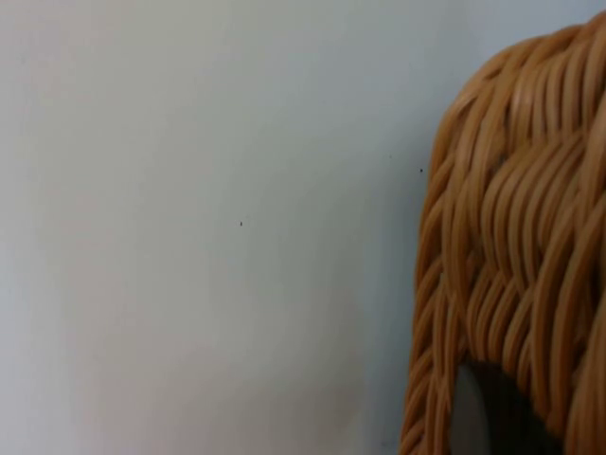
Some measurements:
In camera coordinates, point column 285, row 124 has a depth of 8.5 inches.
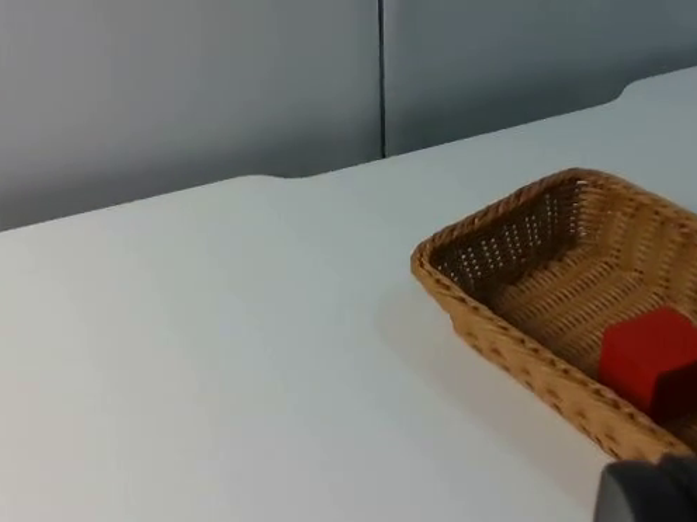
In camera coordinates, point column 225, row 352 has a depth of 25.3 inches.
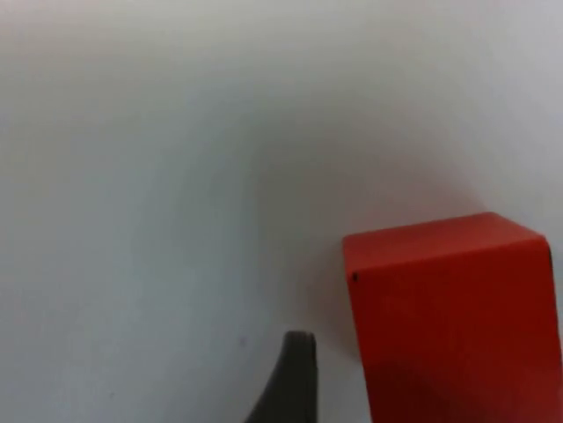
In camera coordinates, point column 386, row 228 has a depth of 7.3 inches.
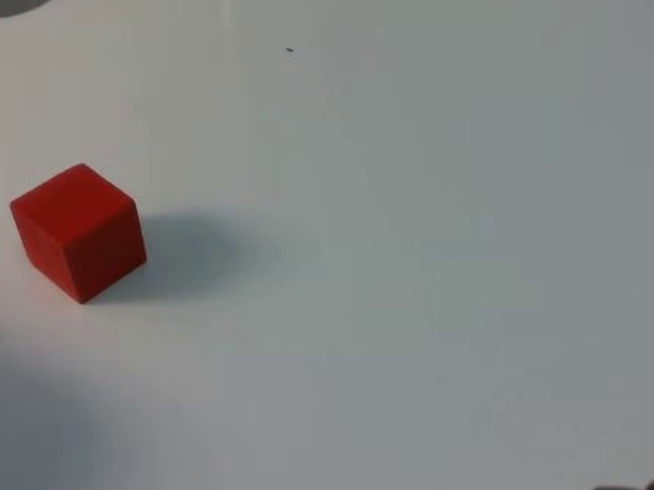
In camera coordinates, point column 441, row 372 has a depth of 18.6 inches.
